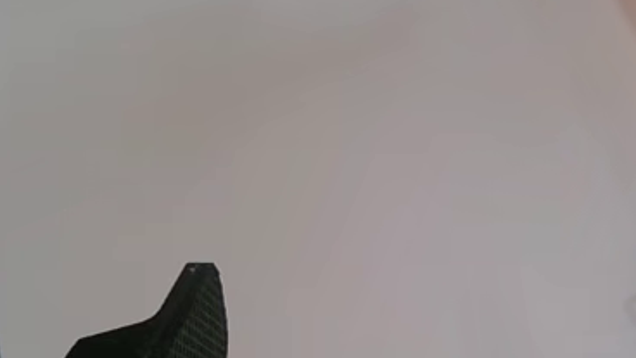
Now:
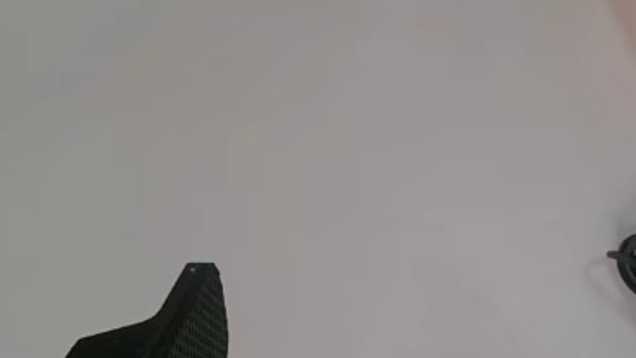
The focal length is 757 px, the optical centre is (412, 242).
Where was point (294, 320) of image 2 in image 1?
[347, 349]
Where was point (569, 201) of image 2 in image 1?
[609, 238]
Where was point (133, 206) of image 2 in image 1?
[199, 241]
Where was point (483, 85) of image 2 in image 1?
[525, 128]
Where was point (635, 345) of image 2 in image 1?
out of view
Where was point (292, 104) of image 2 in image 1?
[346, 147]
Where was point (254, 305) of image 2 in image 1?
[310, 334]
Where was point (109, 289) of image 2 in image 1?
hidden
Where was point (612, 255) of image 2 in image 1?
out of view
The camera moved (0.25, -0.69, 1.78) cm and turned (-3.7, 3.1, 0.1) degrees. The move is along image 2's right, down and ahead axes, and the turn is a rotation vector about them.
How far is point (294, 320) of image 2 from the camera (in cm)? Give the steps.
Same point in image 1: (347, 349)
Lens distortion: small
With the camera's turn undone = (347, 349) rotated by (3.7, -3.1, -0.1) degrees = (306, 300)
Shift in y = 300 - 320 = -20 px
Pixels from centre = 300 - 242 = 58 px
Depth = (focal length * move down - pixels from centre * move ahead) / shift = (757 * (-0.69) - 58 * 1.78) / (-20) = (-522.33 - 103.24) / (-20) = -625.57 / (-20) = 31.3 cm
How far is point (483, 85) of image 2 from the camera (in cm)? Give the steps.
Same point in image 1: (525, 128)
Lens distortion: small
With the camera's turn undone = (525, 128) rotated by (3.7, -3.1, -0.1) degrees = (484, 78)
Shift in y = 78 - 85 = -7 px, too small to triangulate
Depth by eye: about 35.3 cm
